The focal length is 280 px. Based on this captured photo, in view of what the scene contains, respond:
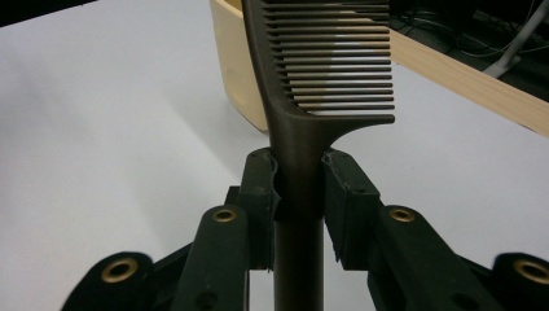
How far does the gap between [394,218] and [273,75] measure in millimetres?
60

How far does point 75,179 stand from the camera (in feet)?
0.786

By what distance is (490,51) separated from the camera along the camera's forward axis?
1408 millimetres

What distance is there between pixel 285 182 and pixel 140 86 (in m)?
0.281

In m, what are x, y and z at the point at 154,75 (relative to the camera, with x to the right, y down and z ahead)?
(-0.138, -0.092, 0.325)

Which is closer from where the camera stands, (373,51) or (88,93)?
(373,51)

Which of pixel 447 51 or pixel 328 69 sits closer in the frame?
pixel 328 69

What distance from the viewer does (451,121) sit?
0.905ft

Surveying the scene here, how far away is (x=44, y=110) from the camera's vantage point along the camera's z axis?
0.291 meters

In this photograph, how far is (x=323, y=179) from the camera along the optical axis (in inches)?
3.79

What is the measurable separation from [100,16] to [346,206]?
0.489 metres

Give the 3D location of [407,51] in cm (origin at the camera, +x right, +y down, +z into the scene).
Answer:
(18.4, -14.4, 38.7)

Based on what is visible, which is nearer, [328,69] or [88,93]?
[328,69]

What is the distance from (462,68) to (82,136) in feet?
1.486

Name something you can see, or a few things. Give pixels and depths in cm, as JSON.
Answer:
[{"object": "cup", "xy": [240, 71], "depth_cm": 22.7}, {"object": "comb", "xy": [304, 97], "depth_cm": 9.9}]

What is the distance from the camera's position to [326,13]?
95mm

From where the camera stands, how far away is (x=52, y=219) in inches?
8.53

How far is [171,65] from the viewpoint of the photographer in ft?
1.109
